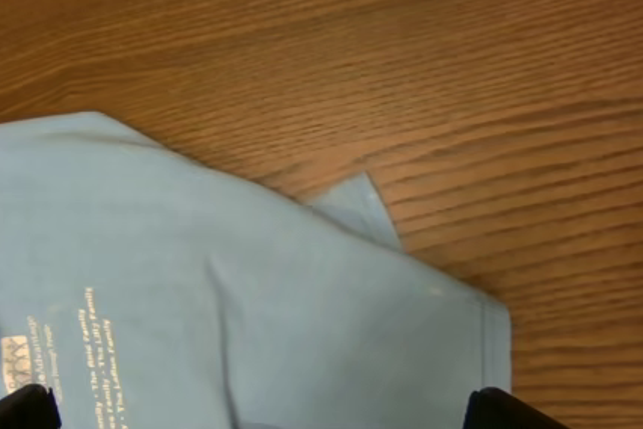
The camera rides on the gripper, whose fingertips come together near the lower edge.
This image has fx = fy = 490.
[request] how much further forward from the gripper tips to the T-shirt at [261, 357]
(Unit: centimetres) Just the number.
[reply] 16.9
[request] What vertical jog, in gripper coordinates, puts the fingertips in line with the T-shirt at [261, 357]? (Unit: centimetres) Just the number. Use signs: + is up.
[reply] -12.1
